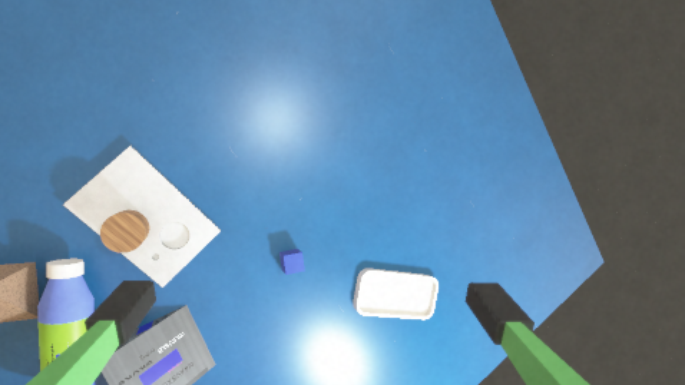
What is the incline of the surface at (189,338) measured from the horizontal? Approx. 30 deg.
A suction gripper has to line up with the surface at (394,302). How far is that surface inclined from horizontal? Approx. 0 deg.
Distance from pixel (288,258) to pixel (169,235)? Approx. 5 inches.
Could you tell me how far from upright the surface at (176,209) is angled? Approx. 90 deg.
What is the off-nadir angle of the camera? Approx. 22 deg.
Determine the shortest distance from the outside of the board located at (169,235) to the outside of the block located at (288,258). Approx. 3 inches.
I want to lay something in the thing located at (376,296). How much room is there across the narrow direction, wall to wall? Approx. 2 inches.
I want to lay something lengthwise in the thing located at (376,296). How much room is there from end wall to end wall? Approx. 4 inches.
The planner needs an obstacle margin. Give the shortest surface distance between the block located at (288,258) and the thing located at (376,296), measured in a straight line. Approx. 3 inches.
